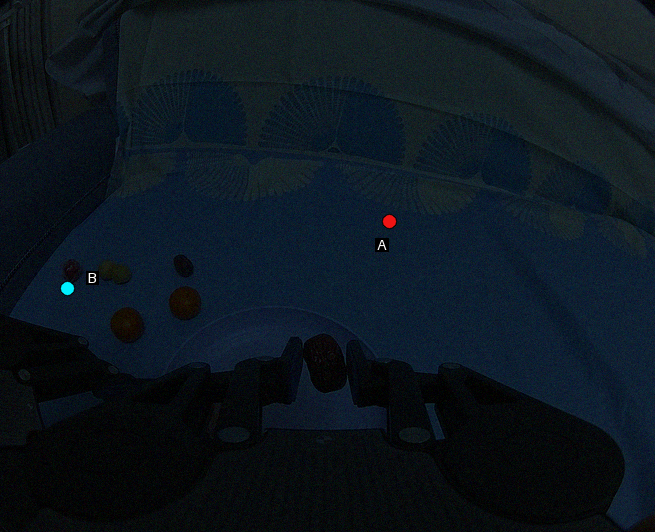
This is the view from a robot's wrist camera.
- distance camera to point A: 44.9 cm
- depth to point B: 31.5 cm
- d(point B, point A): 48.7 cm
